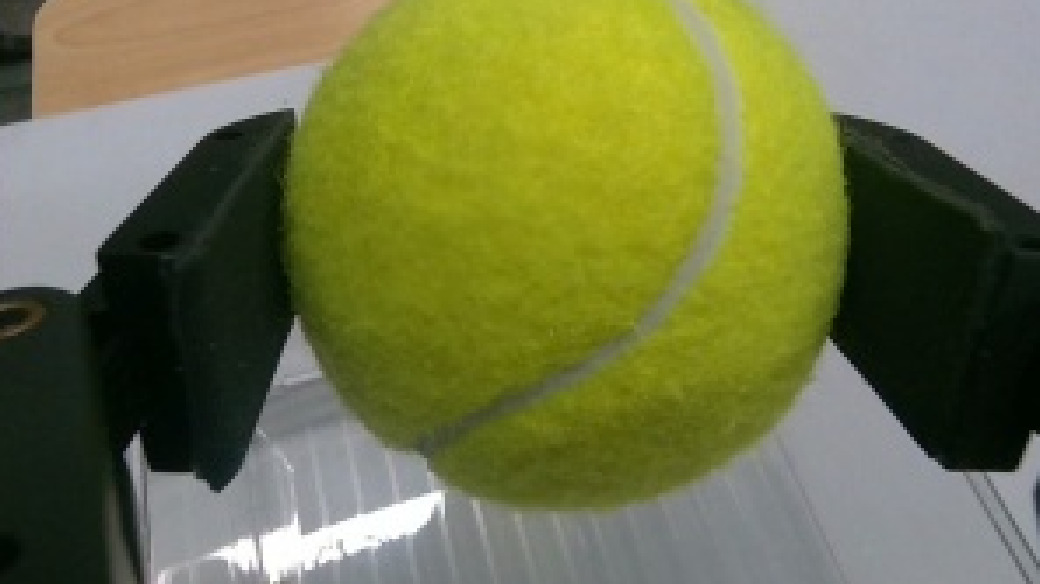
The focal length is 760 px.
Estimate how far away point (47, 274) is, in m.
0.253
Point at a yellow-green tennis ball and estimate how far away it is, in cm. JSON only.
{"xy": [569, 222], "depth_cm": 7.7}
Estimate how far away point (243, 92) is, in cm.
29.7
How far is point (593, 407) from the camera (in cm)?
8.0
